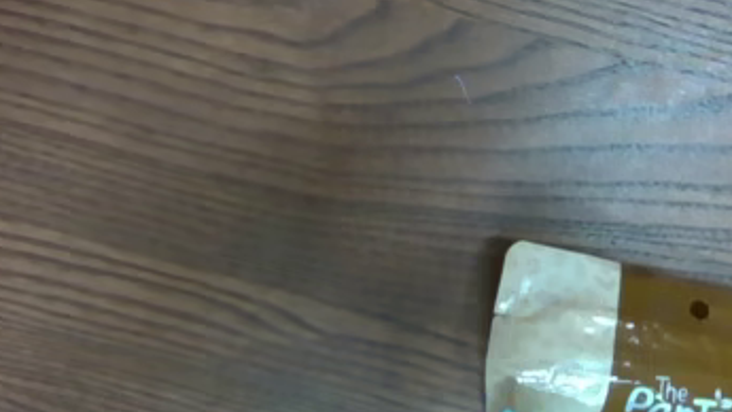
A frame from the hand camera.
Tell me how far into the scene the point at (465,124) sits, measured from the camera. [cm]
26.7 centimeters
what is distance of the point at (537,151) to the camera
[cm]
26.3 centimeters
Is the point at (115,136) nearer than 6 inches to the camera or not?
no
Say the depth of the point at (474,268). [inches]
10.7 inches
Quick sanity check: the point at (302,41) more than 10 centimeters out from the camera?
yes
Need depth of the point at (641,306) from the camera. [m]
0.236 meters
